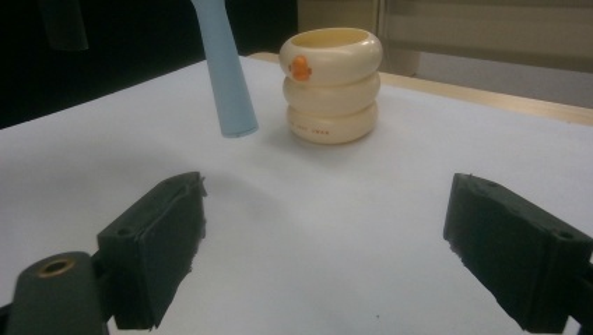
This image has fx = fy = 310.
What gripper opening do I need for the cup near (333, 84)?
9.7 cm
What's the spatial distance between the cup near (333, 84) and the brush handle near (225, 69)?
Somewhere around 10.3 cm.
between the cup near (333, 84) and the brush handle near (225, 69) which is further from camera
The cup is farther.
